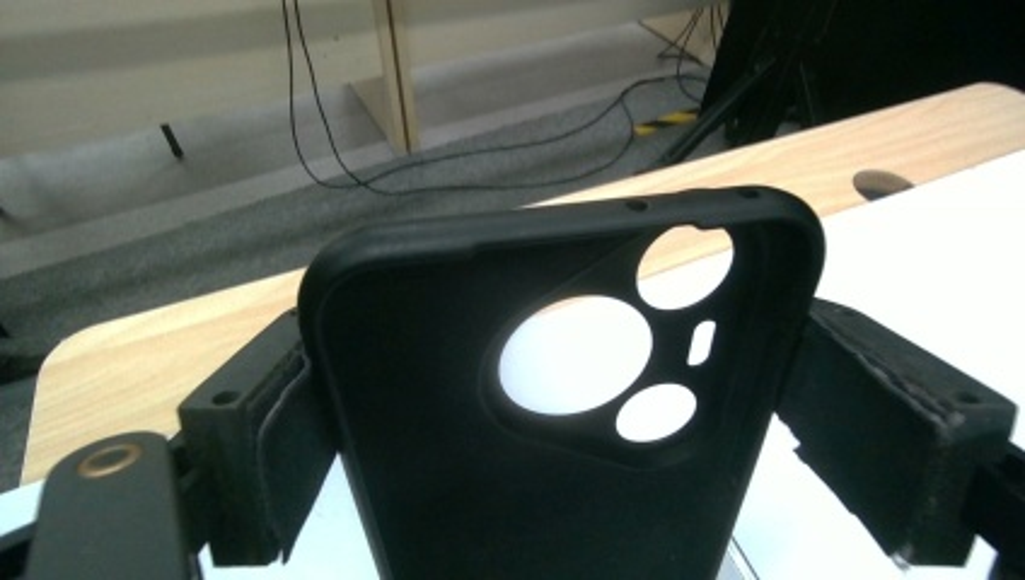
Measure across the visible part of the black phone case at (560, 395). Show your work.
Real span ~ 7.2 cm
Endpoints: (335, 414), (781, 377)
Span in the image = sqrt((781 - 335)**2 + (414 - 377)**2) = 448 px
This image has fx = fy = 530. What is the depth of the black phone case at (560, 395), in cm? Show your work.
Distance = focal length * real span / span in the image = 530 * 7.2 / 448 = 8.5 cm
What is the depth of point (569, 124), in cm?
166.7
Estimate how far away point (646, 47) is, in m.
2.030
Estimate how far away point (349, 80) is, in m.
1.256
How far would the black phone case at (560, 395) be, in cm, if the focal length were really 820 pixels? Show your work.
Distance = focal length * real span / span in the image = 820 * 7.2 / 448 = 13.2 cm
